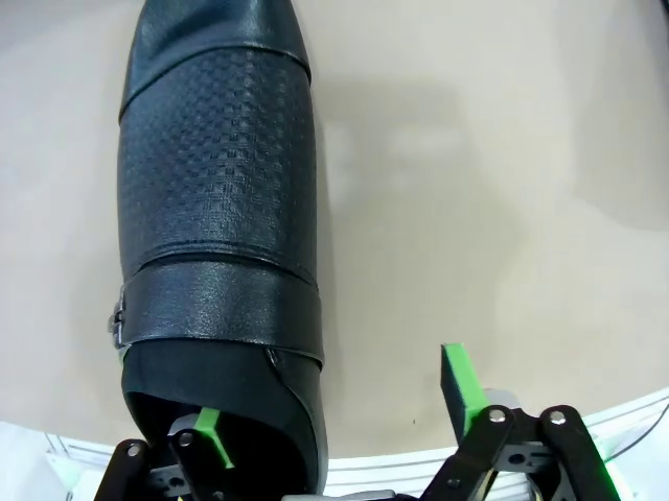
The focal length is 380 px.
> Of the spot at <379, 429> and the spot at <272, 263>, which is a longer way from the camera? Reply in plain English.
I'd go with the spot at <379, 429>.
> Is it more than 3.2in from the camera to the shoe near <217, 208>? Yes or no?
Yes
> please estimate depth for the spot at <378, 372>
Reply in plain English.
Depth: 8.2in.
